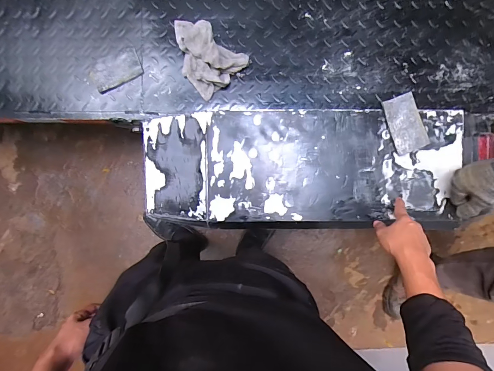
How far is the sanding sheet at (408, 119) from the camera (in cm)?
63.0
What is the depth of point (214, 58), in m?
0.678
